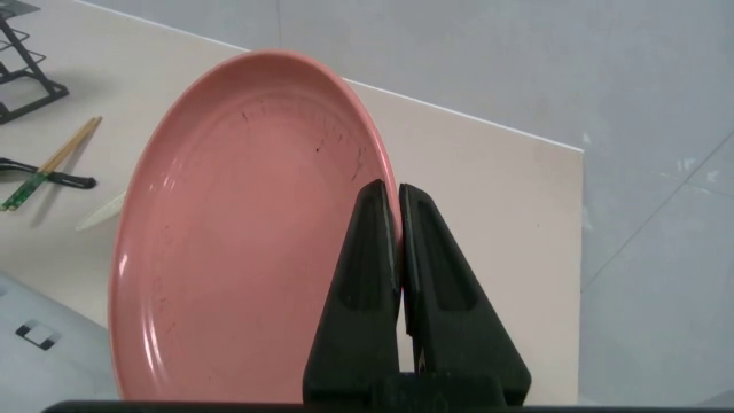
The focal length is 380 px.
The photo places the black spoon at (76, 181) at a depth of 0.51 meters.
Seen from the camera, the pink plate at (229, 240) lies at a depth of 0.19 meters.
Given point (401, 71) and point (535, 345), the farther one from the lens is point (401, 71).
Point (609, 334) appears at a camera distance of 0.93 meters.
